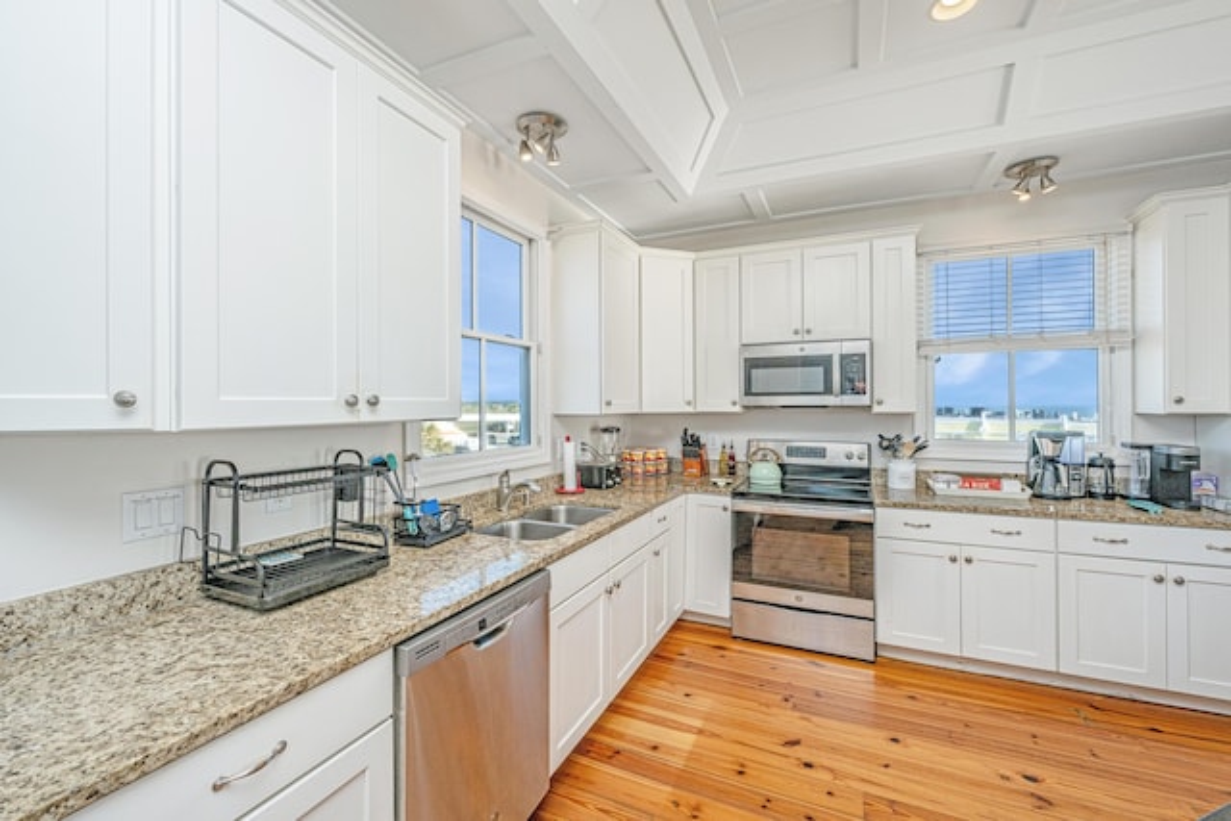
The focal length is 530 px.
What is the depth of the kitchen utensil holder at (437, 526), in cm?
189.8
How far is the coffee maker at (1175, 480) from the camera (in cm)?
256.6
